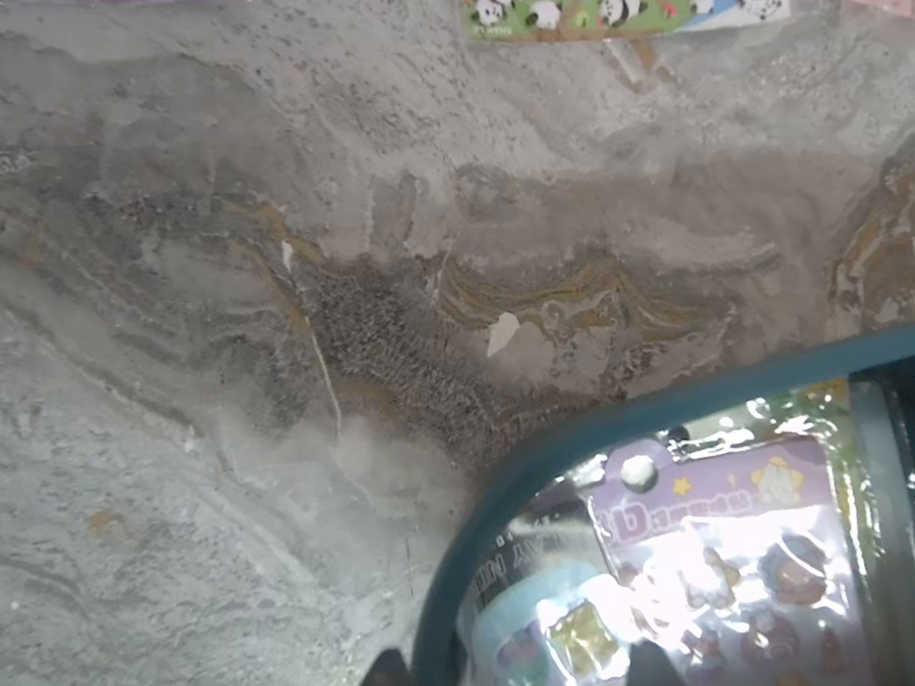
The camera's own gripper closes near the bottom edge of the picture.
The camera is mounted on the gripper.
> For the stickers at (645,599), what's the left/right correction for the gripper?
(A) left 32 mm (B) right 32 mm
B
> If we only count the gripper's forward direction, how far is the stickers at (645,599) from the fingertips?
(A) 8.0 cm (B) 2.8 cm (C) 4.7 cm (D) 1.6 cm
C
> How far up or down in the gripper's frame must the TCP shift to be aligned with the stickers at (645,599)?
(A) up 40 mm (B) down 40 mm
B
